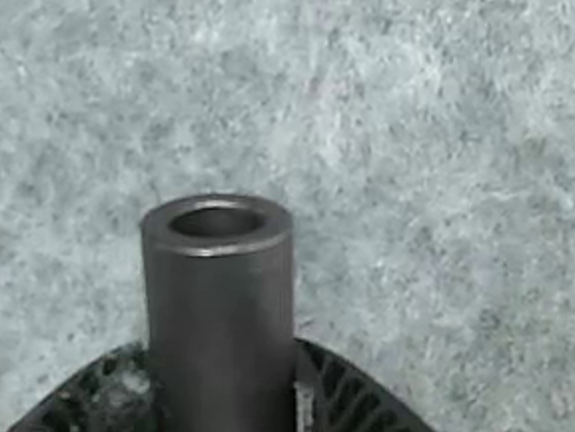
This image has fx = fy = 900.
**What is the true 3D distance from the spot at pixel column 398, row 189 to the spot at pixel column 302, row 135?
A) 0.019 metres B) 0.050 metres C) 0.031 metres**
A) 0.019 metres

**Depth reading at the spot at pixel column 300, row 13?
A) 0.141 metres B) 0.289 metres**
A) 0.141 metres

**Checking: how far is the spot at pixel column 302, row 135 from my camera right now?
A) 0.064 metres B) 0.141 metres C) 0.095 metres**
B) 0.141 metres

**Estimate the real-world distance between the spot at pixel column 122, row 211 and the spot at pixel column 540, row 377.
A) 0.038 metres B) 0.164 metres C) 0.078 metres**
C) 0.078 metres

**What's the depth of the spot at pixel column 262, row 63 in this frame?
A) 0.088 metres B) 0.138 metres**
B) 0.138 metres

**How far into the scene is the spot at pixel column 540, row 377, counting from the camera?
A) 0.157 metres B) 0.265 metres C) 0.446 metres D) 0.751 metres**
A) 0.157 metres

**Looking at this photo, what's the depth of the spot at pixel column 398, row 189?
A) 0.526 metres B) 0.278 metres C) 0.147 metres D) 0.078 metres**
C) 0.147 metres

